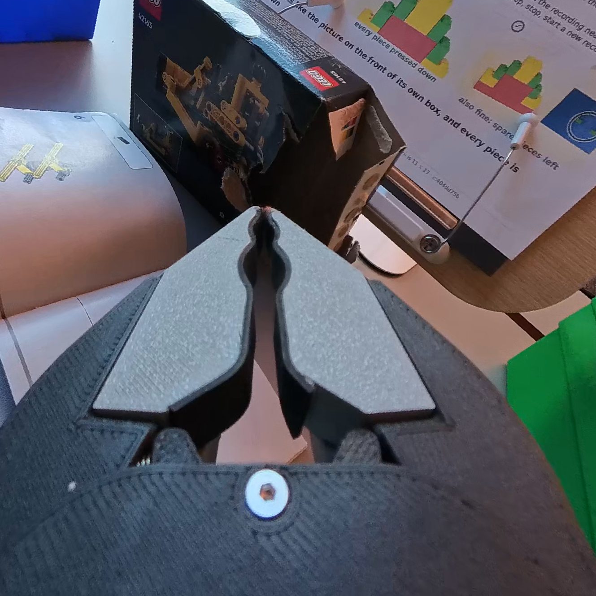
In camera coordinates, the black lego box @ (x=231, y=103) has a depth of 18.1 centimeters.
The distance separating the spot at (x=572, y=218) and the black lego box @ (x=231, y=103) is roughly 20.4 centimeters.
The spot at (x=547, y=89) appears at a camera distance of 20.6 centimeters.
